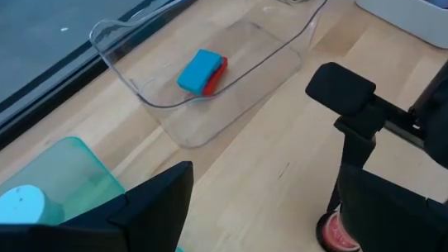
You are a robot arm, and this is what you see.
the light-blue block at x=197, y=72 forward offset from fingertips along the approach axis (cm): 27
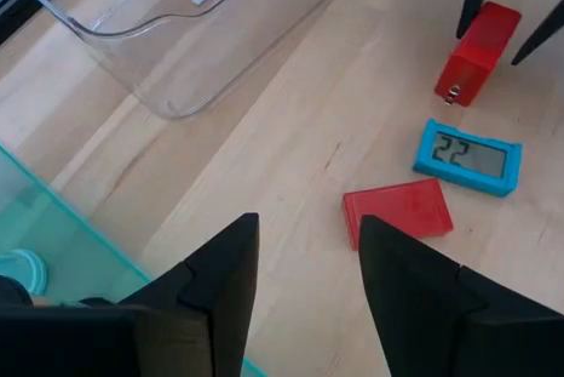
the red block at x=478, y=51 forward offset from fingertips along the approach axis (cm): 17
